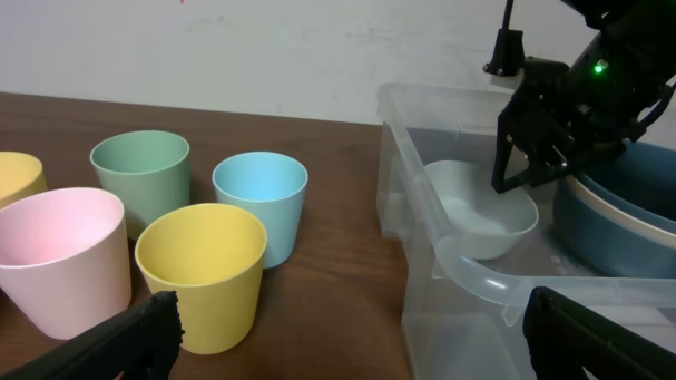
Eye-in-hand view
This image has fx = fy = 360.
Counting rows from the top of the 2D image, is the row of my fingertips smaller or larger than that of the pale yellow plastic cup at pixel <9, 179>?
Larger
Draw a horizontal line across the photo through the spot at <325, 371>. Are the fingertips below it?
No
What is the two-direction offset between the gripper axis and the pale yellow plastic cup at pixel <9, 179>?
Left: 26.0 cm, down: 4.9 cm
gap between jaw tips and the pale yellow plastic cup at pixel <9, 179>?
Around 31.8 cm
